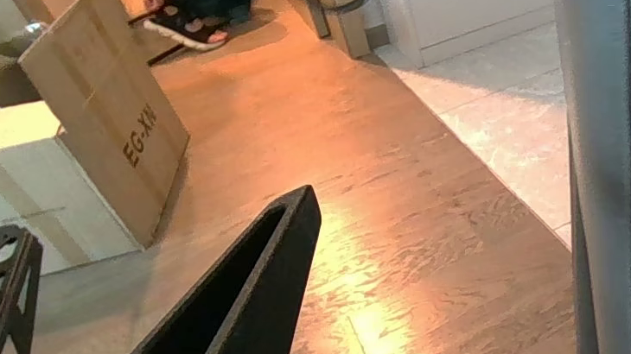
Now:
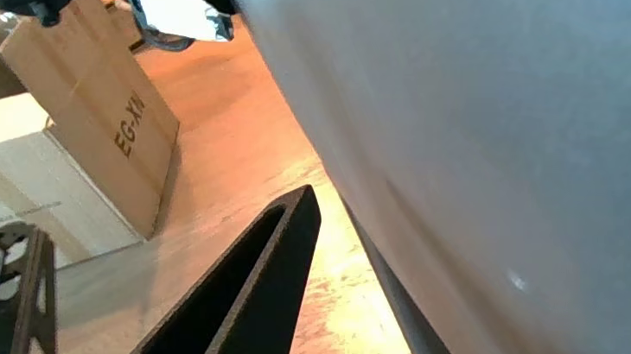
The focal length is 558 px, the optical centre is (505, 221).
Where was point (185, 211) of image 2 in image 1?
[185, 223]
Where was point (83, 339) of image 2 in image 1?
[72, 342]
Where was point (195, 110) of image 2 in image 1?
[205, 125]
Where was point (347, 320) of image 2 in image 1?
[330, 340]
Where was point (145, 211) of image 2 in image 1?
[146, 221]
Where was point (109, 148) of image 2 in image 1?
[117, 158]
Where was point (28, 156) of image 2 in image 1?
[37, 161]
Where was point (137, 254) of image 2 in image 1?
[134, 261]
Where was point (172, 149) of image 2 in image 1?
[179, 162]
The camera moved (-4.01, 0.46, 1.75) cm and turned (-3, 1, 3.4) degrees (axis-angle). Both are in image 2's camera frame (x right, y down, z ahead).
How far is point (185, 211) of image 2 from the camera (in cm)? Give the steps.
Match in image 1: (185, 223)
Lens distortion: small
Corrected for the turn = (185, 223) rotated by (3, -1, -3.4) degrees = (172, 213)
Parallax in x = 172 − 185 = -13 px
Pixels from centre = 172 − 505 = -333 px
Depth = (focal length × move right − pixels from centre × move ahead) ÷ parallax = (558 × (-4.01) − (-333) × 1.75) ÷ (-13) = (-2237.58 − (-582.75)) ÷ (-13) = -1654.83 ÷ (-13) = 127.3 cm
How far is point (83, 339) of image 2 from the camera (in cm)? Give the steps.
Match in image 1: (72, 342)
Lens distortion: too large to triangulate
Estimated depth ≈ 102.7 cm
